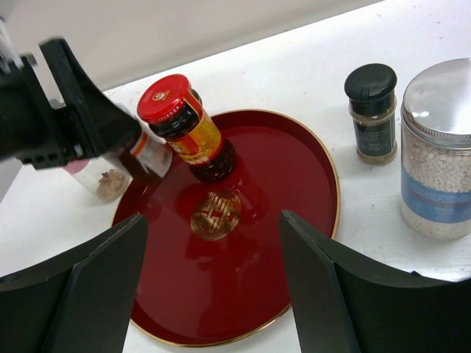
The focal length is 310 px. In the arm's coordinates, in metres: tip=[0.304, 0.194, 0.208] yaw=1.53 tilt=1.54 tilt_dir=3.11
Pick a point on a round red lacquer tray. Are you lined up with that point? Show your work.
Round red lacquer tray: pixel (229, 301)
Spot straight below the gripper: (308, 311)
Offset right in the picture ≈ -0.078 m
Offset up in the picture ≈ 0.019 m
Picture right, in the arm's axes = (cos(yaw), sin(yaw)) = (cos(1.53), sin(1.53)) = (0.041, 0.999)
Picture up, in the arm's axes = (-sin(yaw), cos(yaw)) = (-0.999, 0.041)
Move = offset right * picture right + offset up * picture up = -0.078 * (0.041, 0.999) + 0.019 * (-0.999, 0.041) = (-0.022, -0.077) m
Goal = tip + move = (0.304, 0.194) + (-0.022, -0.077) = (0.282, 0.117) m
Length of the move = sqrt((-0.022)^2 + (-0.077)^2) = 0.080 m
Lined up (within 0.02 m)? 0.080 >= 0.02, so no
